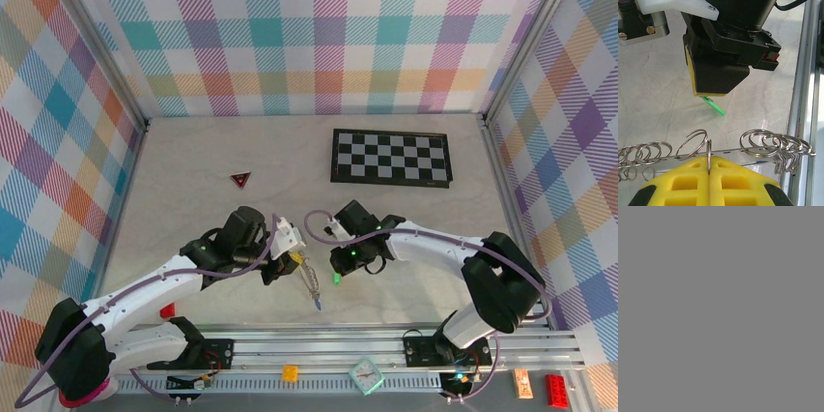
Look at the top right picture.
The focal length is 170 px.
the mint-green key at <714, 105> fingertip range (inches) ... 6.0
